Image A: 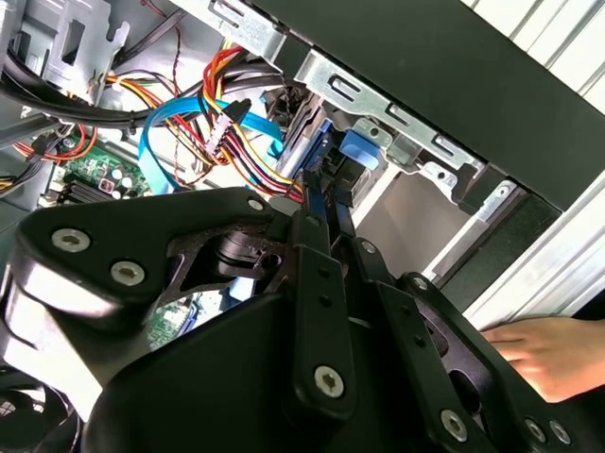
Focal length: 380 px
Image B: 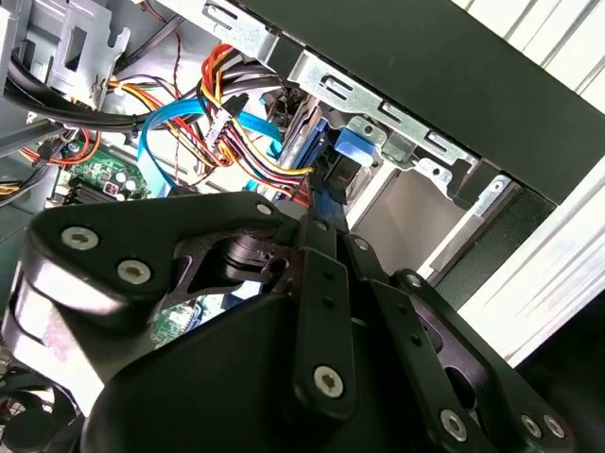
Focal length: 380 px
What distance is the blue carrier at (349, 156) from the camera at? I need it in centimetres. Its depth is about 16 centimeters.
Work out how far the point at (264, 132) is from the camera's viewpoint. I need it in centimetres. That's 21 centimeters.
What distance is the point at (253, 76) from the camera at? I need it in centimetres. Estimated at 23 centimeters.
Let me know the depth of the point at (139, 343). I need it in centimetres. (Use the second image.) Maybe 7 centimeters.
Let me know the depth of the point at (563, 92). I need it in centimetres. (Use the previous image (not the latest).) About 13 centimeters.
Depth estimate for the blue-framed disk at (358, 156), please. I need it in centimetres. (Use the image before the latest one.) Looks like 16 centimeters.
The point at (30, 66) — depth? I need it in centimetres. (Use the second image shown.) It's 28 centimeters away.
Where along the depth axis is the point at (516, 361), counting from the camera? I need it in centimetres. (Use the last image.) 43 centimeters or so.
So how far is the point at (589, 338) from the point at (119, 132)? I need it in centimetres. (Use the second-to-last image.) Around 50 centimeters.
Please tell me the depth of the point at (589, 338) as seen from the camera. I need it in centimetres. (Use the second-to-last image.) Somewhere near 39 centimeters.
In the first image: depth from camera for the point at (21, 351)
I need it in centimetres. Roughly 7 centimeters.
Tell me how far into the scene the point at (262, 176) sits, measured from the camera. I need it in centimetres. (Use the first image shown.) 17 centimeters, roughly.
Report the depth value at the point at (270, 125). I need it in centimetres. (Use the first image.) Approximately 21 centimeters.
